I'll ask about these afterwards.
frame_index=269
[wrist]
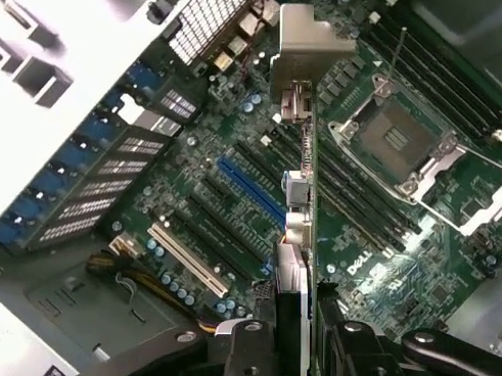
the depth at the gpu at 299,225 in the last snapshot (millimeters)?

154

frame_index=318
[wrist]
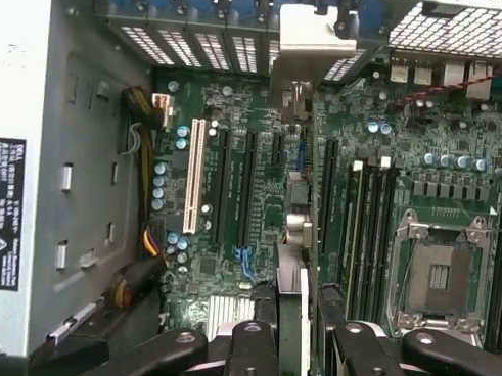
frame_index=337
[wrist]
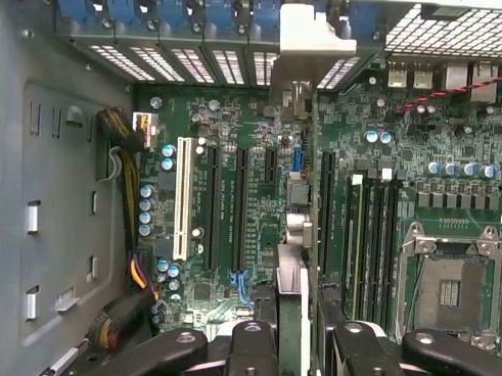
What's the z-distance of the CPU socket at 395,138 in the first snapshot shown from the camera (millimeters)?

343

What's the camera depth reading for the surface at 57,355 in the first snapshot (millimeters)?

222

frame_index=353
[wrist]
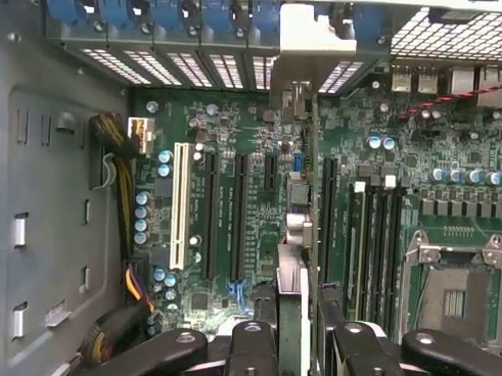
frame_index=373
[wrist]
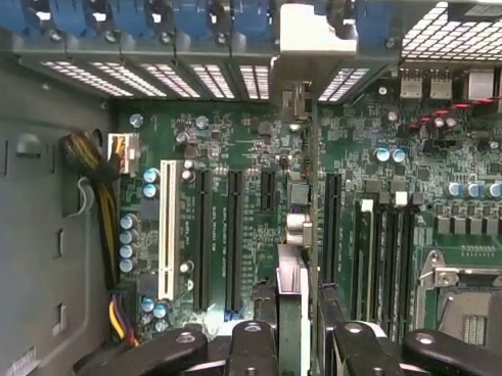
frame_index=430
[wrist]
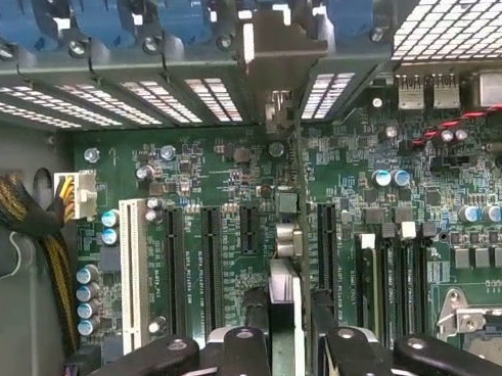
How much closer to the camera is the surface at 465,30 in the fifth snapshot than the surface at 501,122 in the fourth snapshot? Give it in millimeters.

111

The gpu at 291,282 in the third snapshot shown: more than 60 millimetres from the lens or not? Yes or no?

Yes

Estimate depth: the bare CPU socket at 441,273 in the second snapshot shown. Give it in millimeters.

312

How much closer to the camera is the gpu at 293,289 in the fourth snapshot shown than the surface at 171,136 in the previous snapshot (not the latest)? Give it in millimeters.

120

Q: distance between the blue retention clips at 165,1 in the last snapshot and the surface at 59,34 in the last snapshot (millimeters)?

34

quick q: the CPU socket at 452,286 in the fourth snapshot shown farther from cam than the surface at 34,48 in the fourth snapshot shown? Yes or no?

Yes

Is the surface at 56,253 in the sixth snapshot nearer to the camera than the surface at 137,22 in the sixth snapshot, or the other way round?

surface at 137,22 in the sixth snapshot

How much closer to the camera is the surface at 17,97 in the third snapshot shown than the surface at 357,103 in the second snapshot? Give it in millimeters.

144

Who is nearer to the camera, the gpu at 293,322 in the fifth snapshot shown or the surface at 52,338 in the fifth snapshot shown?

gpu at 293,322 in the fifth snapshot shown

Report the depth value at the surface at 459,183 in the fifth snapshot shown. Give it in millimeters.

249

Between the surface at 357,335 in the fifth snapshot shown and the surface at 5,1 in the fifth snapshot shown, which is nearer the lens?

surface at 357,335 in the fifth snapshot shown

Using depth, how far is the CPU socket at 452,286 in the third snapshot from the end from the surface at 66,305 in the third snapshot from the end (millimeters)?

250

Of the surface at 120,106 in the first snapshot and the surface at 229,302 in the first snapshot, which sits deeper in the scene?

surface at 229,302 in the first snapshot

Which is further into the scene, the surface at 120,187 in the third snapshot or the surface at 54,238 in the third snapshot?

surface at 120,187 in the third snapshot

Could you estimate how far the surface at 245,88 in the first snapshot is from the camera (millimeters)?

350

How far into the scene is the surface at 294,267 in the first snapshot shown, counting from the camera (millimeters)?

147

